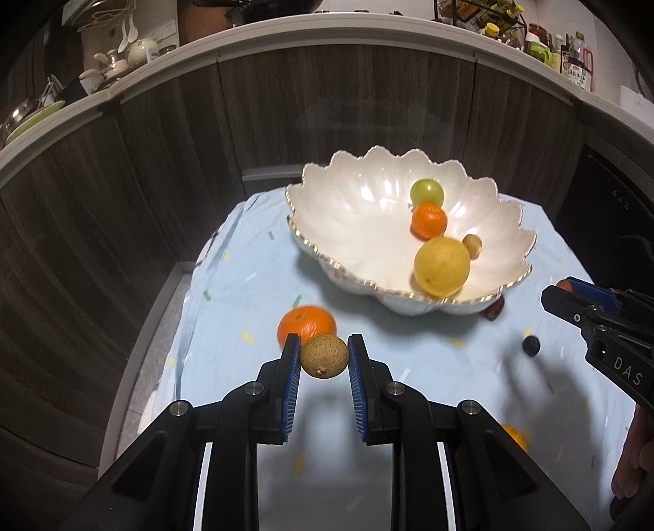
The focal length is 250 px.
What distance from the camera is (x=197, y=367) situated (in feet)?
0.634

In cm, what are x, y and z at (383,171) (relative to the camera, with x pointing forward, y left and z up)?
(34.3, -8.8, 15.8)

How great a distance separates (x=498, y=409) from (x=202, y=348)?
0.885 feet

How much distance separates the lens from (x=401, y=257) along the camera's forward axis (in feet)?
0.891

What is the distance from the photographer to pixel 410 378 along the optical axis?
18.6cm

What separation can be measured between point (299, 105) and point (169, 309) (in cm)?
83.4

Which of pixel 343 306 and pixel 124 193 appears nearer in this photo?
pixel 343 306

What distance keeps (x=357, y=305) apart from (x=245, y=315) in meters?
0.107

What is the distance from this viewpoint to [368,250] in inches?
11.15

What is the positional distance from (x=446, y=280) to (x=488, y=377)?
0.097 metres

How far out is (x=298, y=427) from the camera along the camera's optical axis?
0.163 meters

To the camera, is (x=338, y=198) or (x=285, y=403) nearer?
(x=285, y=403)

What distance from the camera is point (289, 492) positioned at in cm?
12.7

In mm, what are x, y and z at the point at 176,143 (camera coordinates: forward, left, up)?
(532, 406, 369)

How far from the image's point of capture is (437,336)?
21.0 cm

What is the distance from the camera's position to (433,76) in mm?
381

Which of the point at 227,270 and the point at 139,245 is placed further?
the point at 139,245

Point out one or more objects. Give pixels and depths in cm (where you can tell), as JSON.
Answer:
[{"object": "small dark round fruit", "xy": [531, 346], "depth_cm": 17.9}, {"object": "table", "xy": [245, 261], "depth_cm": 28.1}, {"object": "small round tan fruit", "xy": [324, 356], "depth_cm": 10.7}, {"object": "white scalloped bowl", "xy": [351, 213], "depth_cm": 32.7}, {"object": "dark red fruit", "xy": [493, 306]}, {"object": "orange", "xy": [306, 322], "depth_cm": 18.6}]
